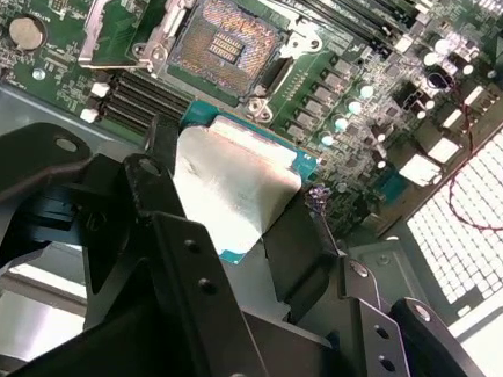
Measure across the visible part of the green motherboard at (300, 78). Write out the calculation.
Actual size ≈ 31.4 cm
Edge pixels: (5, 78), (490, 78)
Size in the image = 490 - 5 = 485 px
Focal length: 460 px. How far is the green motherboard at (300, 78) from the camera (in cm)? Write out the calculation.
Depth = focal length · actual size / size in the image = 460 · 31.4 / 485 = 29.8 cm
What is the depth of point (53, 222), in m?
0.11
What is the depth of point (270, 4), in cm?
27.0
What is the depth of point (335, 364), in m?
0.09
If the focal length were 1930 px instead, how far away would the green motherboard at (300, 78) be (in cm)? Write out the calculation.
Depth = focal length · actual size / size in the image = 1930 · 31.4 / 485 = 125.0 cm
